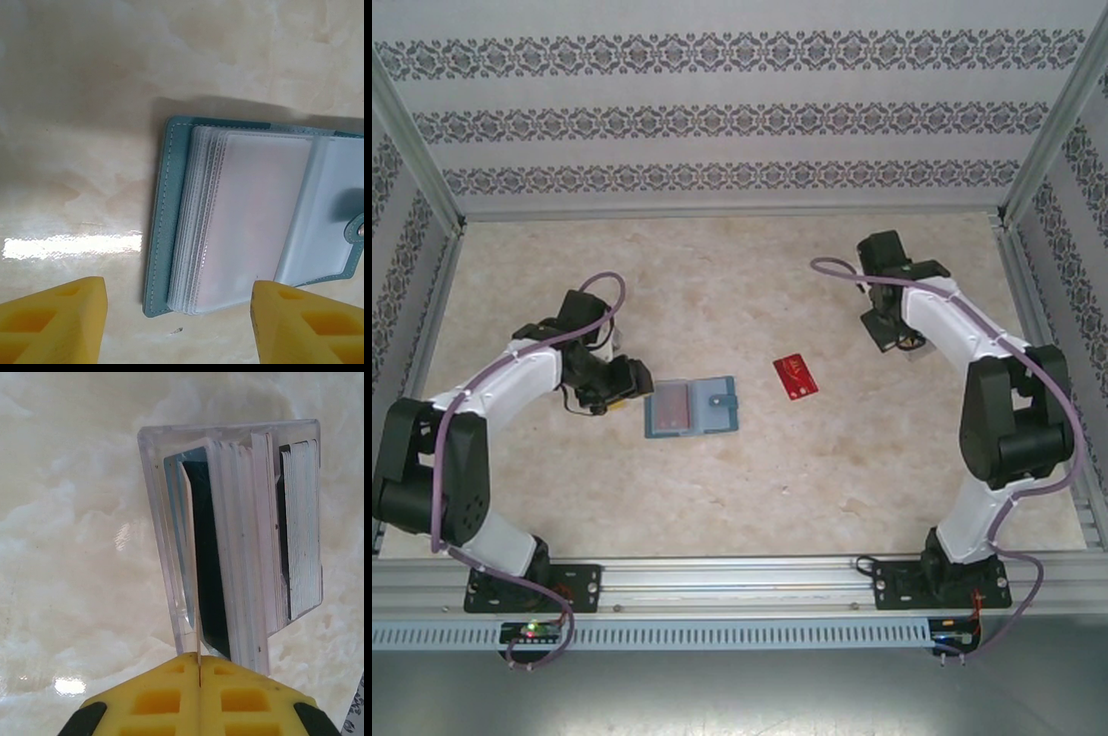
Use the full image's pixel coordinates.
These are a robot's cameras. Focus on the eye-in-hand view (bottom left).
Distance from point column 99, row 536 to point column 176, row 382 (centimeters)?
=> 9.3
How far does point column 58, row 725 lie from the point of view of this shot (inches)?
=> 6.8
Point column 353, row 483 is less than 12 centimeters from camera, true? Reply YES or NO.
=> NO
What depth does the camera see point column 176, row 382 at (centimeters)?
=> 16.1
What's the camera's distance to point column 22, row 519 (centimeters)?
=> 14.7
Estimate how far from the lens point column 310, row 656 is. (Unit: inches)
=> 9.8
